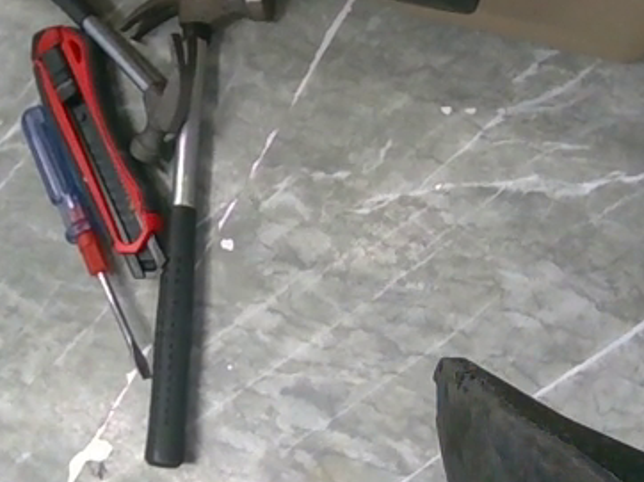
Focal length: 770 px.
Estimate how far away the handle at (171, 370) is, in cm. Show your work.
Physical size ≈ 12.8 cm
Endpoints: (165, 467), (184, 204)
Apparent size = √((184 − 165)² + (467 − 204)²) = 264 px
Depth = focal length × physical size / apparent size = 770 × 12.8 / 264 = 37.3 cm
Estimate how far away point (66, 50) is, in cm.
41.6
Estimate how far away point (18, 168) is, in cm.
44.3
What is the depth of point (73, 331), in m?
0.416
